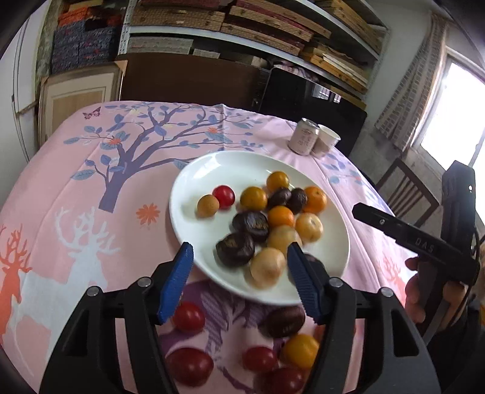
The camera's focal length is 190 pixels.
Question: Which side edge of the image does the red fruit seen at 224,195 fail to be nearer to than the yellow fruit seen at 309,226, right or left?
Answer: Right.

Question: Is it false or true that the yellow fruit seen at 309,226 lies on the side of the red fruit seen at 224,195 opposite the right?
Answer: False.

